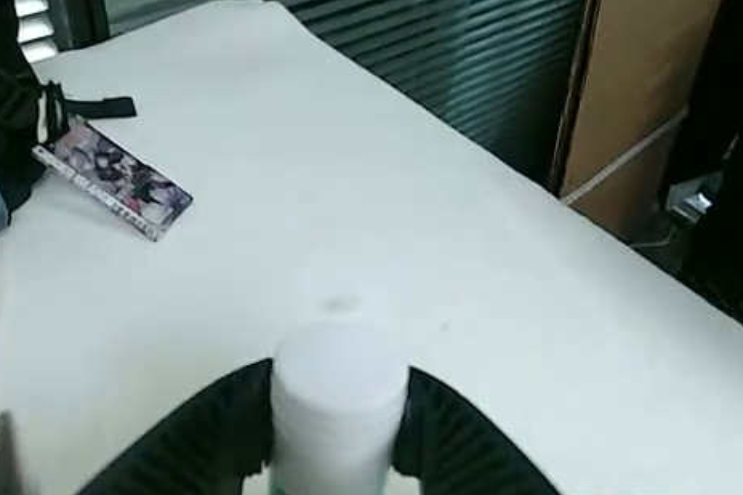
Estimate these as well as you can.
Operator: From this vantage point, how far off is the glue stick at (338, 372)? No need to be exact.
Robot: 12 cm.
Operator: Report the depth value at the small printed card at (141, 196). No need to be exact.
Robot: 51 cm.
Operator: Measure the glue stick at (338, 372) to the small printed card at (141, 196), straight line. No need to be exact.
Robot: 42 cm.
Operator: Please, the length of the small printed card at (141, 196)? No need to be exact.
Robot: 10 cm.
